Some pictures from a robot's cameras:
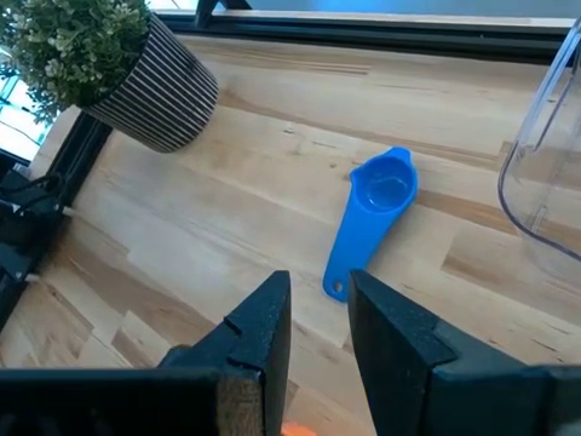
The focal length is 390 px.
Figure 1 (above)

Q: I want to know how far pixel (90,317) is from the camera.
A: 479 millimetres
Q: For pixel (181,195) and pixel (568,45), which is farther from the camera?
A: pixel (181,195)
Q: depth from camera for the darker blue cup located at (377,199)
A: 334 millimetres
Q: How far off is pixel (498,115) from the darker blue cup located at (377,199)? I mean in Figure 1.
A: 117 millimetres
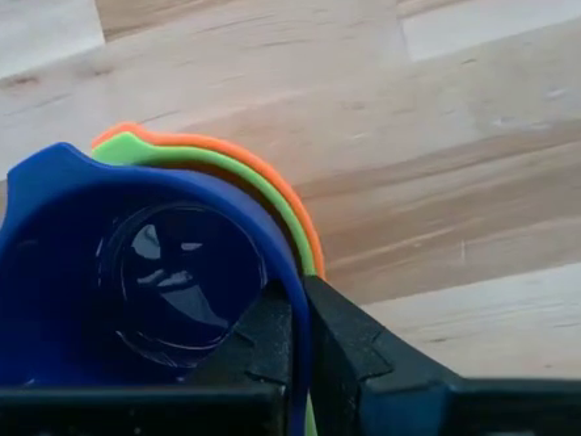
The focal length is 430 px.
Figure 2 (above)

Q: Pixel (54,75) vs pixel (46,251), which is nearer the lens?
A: pixel (46,251)
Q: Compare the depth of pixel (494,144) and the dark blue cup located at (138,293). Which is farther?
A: pixel (494,144)
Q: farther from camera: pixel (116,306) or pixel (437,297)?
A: pixel (437,297)
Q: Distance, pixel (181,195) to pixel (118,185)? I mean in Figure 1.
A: 130 millimetres
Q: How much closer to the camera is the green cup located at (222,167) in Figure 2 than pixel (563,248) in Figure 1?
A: 132 millimetres
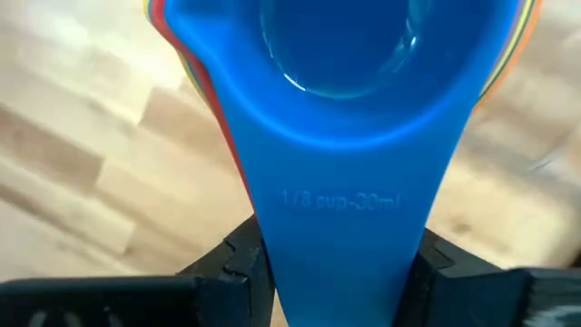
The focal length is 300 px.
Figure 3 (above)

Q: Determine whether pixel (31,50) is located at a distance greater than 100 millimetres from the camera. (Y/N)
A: Y
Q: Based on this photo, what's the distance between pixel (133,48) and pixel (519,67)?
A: 308 millimetres
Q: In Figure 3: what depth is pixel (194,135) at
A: 255 millimetres
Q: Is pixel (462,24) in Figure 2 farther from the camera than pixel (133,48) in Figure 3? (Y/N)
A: N
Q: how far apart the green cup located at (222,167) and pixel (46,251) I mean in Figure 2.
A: 54 millimetres
